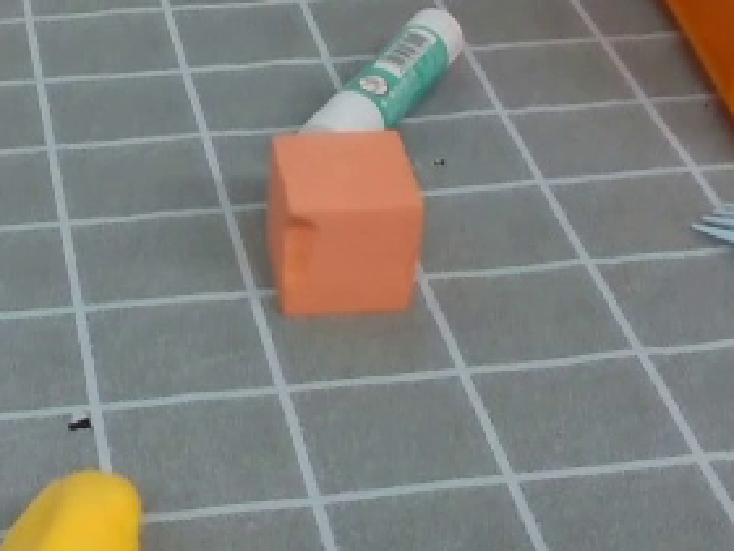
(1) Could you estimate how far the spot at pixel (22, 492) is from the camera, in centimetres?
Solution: 38.4 centimetres
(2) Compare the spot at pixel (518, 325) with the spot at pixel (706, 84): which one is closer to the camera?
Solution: The spot at pixel (518, 325)
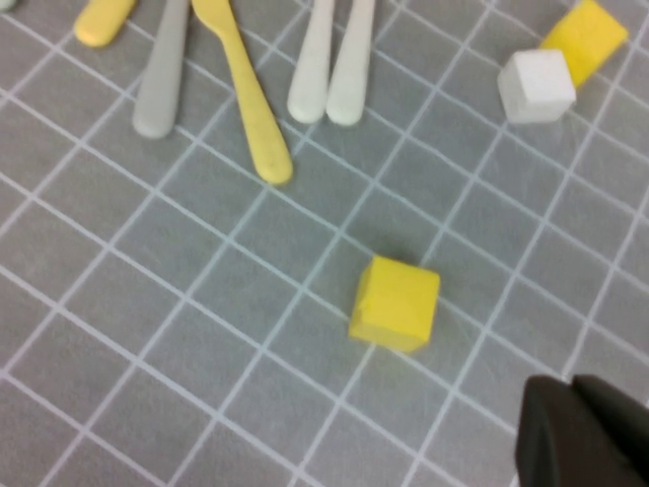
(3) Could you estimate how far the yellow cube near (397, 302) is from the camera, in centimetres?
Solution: 30.7 centimetres
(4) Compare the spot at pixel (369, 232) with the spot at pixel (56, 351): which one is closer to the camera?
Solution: The spot at pixel (56, 351)
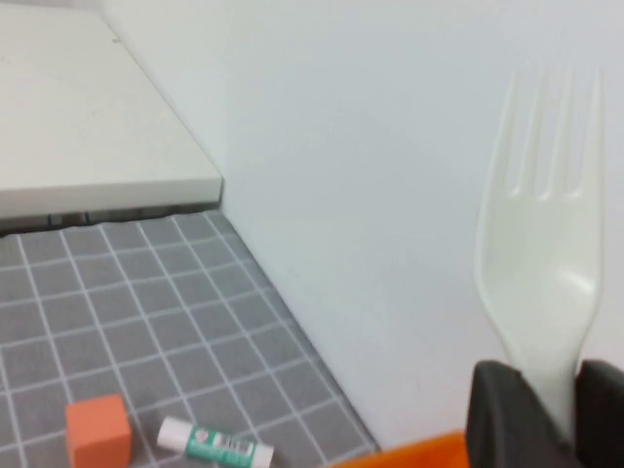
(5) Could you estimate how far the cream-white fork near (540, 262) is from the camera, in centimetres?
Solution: 13.7 centimetres
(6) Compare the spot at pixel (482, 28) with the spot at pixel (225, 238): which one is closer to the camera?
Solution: The spot at pixel (482, 28)
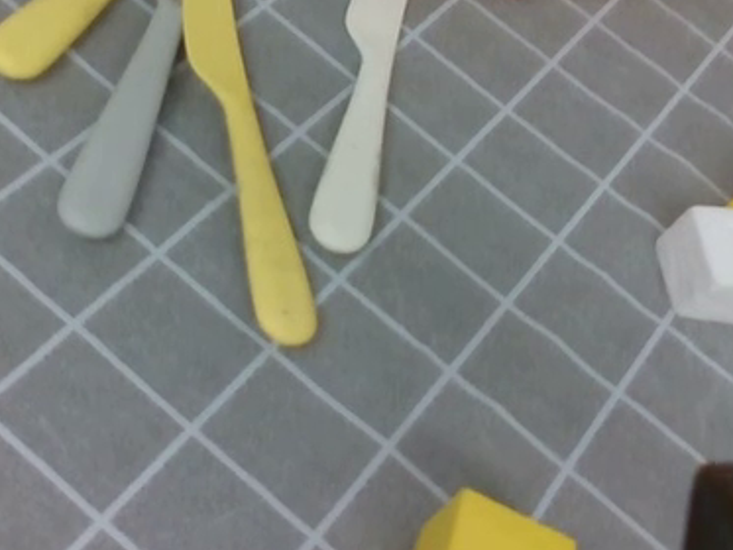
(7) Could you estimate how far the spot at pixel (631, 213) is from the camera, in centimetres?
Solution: 47.6 centimetres
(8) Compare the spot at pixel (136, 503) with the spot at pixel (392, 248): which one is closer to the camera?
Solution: The spot at pixel (136, 503)
